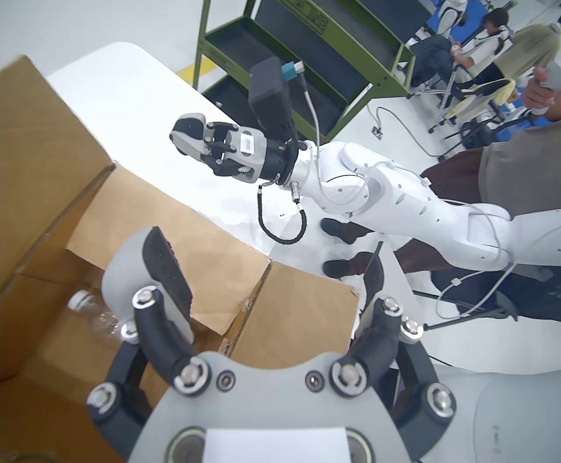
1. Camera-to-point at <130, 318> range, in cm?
8.1
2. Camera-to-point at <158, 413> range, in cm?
5.2
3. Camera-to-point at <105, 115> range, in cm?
40.9
